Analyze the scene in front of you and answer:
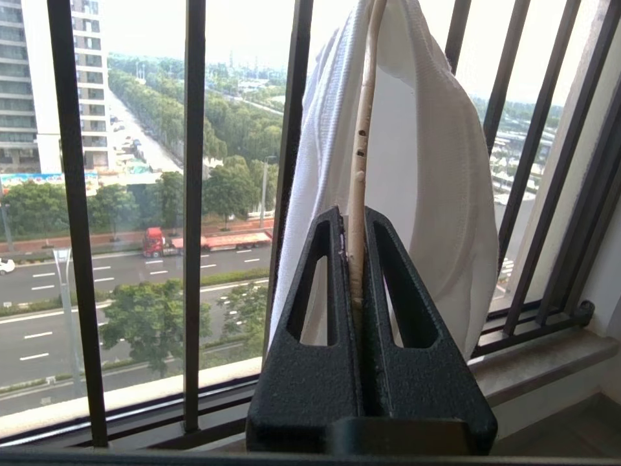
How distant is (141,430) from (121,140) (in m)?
0.42

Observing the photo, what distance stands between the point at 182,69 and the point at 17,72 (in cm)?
16.6

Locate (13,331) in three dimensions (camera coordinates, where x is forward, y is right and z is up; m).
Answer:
(0.514, -0.367, -0.121)

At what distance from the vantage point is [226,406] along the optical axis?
683 mm

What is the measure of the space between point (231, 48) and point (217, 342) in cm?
43.9

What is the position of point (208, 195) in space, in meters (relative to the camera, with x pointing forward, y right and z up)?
(0.572, -0.139, 0.051)

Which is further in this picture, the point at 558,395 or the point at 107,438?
the point at 558,395

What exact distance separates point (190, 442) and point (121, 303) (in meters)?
0.24

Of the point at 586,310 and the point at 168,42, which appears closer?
the point at 168,42

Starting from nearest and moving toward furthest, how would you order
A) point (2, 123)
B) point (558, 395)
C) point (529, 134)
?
point (2, 123) < point (529, 134) < point (558, 395)

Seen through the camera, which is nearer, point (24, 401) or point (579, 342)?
point (24, 401)

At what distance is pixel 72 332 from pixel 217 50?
406mm

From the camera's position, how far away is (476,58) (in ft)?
2.26

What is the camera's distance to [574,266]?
1.08 metres

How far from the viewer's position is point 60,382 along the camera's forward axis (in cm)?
56.8

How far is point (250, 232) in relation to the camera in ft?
2.06

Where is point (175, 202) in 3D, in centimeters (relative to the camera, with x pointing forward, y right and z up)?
(54.6, -17.5, 3.9)

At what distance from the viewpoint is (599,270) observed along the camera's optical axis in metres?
1.10

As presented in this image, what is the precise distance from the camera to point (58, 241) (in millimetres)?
500

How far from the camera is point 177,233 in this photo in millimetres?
560

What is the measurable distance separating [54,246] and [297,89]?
357 mm

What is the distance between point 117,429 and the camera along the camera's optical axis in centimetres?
60.0

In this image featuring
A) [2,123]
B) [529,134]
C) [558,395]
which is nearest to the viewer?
[2,123]
